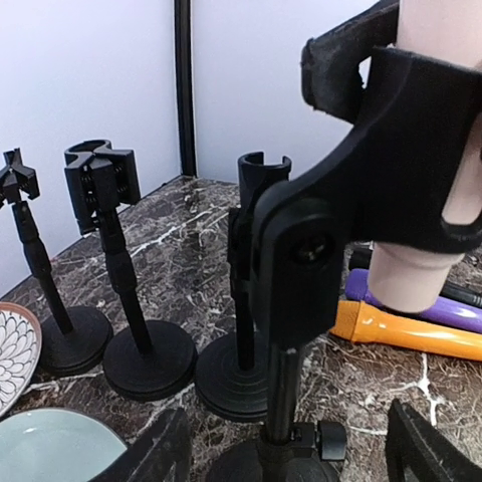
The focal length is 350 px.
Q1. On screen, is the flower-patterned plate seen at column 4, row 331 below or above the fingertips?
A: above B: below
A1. A

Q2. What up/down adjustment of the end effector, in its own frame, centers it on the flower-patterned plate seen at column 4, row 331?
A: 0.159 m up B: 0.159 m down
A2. B

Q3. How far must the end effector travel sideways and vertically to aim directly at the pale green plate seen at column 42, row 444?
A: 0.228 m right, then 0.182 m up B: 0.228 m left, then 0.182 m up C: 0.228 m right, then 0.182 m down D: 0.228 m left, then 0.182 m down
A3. D

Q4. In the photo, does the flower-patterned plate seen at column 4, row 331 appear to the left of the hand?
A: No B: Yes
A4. B

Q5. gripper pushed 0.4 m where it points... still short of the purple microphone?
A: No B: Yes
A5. A

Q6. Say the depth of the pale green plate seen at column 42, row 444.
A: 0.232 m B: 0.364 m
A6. A

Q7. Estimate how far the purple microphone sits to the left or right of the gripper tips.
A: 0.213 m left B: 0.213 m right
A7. B

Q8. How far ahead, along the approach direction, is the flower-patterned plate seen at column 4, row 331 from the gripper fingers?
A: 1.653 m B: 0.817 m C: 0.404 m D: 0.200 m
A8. D

